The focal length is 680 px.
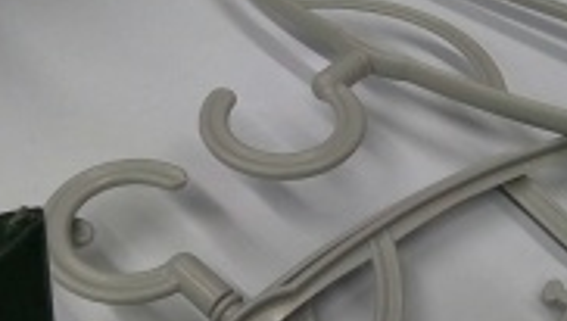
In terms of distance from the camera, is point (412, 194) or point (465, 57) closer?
point (412, 194)

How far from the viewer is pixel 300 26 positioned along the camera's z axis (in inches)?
13.85

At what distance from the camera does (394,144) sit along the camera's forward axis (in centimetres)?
29.7

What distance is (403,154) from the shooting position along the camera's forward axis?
293 millimetres

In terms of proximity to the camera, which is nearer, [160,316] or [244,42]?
[160,316]

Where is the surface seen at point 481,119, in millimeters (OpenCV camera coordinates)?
(90, -18, 306)

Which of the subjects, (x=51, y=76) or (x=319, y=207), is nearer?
(x=319, y=207)

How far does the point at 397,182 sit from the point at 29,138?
16.5 centimetres

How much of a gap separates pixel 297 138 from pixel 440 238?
79 mm

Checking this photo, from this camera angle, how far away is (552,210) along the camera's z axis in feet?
0.865

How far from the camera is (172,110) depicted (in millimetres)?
318

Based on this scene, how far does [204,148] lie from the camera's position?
301mm

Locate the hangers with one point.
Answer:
(412,76)

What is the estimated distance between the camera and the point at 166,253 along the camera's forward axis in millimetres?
264

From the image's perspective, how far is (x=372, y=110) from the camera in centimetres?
31.3

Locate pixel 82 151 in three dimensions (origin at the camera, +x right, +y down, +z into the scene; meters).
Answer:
(-0.089, -0.004, 0.303)

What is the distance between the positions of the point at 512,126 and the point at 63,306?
0.667 feet

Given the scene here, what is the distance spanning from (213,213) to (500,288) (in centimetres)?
11.5
